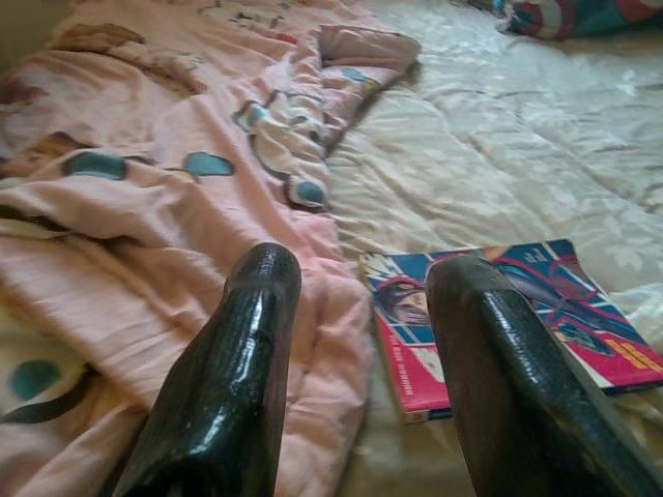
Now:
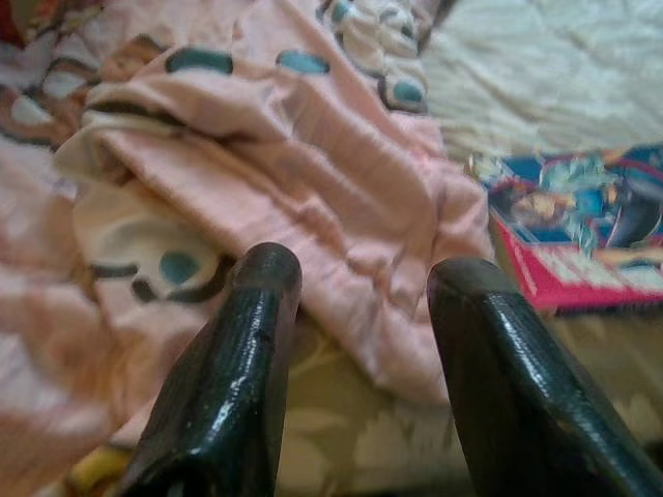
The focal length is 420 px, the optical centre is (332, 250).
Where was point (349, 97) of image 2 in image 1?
[249, 198]
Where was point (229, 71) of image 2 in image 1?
[120, 177]
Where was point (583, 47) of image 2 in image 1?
[480, 150]
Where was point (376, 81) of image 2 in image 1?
[281, 181]
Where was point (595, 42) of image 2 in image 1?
[490, 147]
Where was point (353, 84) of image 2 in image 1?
[253, 186]
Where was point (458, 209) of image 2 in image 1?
[337, 311]
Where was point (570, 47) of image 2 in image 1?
[469, 150]
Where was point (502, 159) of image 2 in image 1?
[392, 258]
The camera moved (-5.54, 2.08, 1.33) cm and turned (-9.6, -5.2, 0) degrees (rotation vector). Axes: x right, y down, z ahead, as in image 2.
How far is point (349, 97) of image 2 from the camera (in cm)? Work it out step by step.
Match in image 1: (249, 198)
Lens distortion: small
Without the rotation = (249, 198) rotated by (9.6, 5.2, 0) degrees = (286, 126)
Parallax in x = 286 - 349 = -63 px
Pixels from centre = 286 - 332 = -46 px
Depth = (focal length · move right - pixels from centre · move ahead) / parallax = (420 · (-5.54) - (-46) · 1.33) / (-63) = (-2326.8 - (-61.18)) / (-63) = -2265.62 / (-63) = 36.0 cm
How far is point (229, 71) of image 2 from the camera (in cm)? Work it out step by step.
Match in image 1: (120, 177)
Lens distortion: small
Without the rotation = (120, 177) rotated by (9.6, 5.2, 0) degrees = (158, 106)
Parallax in x = 158 - 229 = -71 px
Pixels from centre = 158 - 332 = -174 px
Depth = (focal length · move right - pixels from centre · move ahead) / parallax = (420 · (-5.54) - (-174) · 1.33) / (-71) = (-2326.8 - (-231.42)) / (-71) = -2095.38 / (-71) = 29.5 cm
